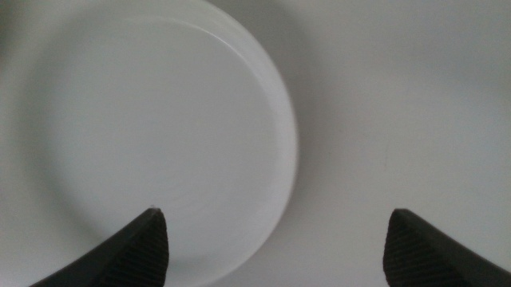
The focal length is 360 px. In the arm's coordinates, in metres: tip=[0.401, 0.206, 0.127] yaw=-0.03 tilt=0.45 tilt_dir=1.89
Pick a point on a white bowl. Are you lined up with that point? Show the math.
White bowl: at (160, 143)
Going straight down, the gripper lands at: (295, 204)
Offset right in the picture ≈ -0.087 m
Offset up in the picture ≈ 0.038 m
Picture right, in the arm's axes = (cos(yaw), sin(yaw)) = (cos(-0.03), sin(-0.03)) = (1.000, -0.030)
Picture up, in the arm's axes = (-sin(yaw), cos(yaw)) = (0.030, 1.000)
Move = offset right * picture right + offset up * picture up = -0.087 * (1.000, -0.030) + 0.038 * (0.030, 1.000) = (-0.086, 0.041) m
Target = tip + move = (0.401, 0.206) + (-0.086, 0.041) = (0.315, 0.247) m
Distance to move = sqrt((-0.086)^2 + 0.041^2) = 0.095 m
Lined up (within 0.02 m)? 0.095 >= 0.02, so no
